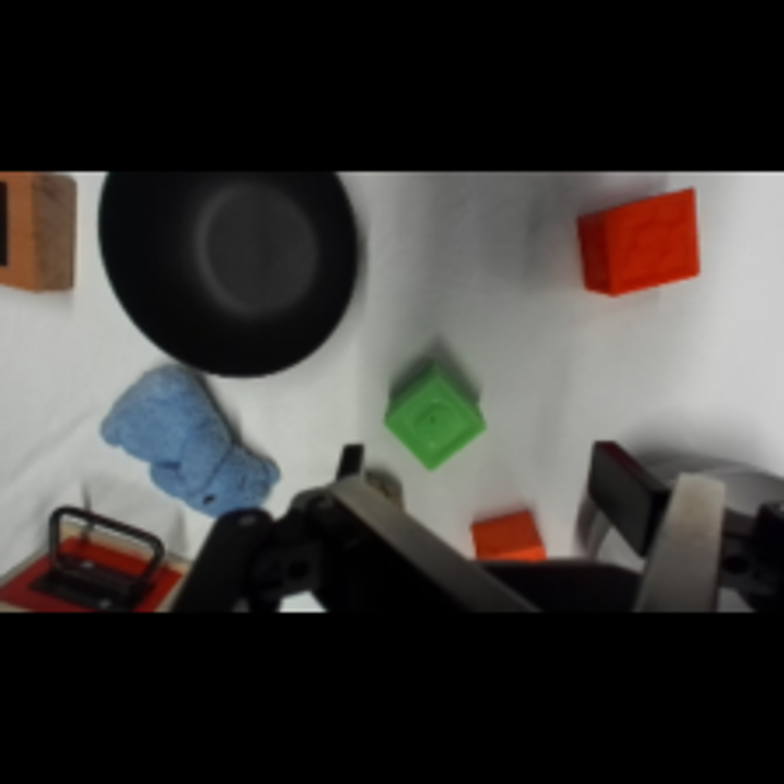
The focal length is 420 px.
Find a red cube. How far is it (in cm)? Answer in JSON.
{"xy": [649, 243], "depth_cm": 27.1}
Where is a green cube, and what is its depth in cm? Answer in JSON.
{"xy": [432, 418], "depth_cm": 31.6}
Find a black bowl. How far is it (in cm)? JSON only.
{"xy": [229, 274], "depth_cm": 34.0}
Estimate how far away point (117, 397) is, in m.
0.380
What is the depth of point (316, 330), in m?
0.310
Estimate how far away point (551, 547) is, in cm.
39.2
